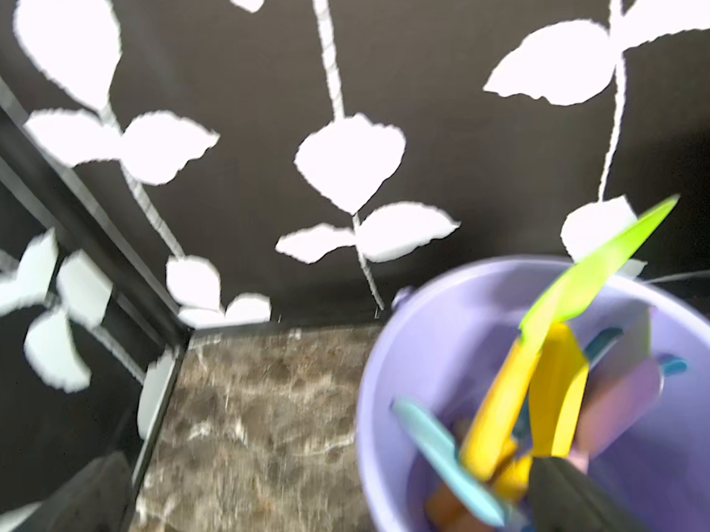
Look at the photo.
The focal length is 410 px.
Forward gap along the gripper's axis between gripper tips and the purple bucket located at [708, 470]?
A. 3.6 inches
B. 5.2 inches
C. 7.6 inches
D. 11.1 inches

A.

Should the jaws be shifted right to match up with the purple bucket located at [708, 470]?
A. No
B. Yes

B.

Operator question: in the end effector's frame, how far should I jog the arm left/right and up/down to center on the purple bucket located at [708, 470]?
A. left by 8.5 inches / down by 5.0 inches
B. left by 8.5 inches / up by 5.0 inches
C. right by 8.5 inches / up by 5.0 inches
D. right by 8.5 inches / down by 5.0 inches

D.

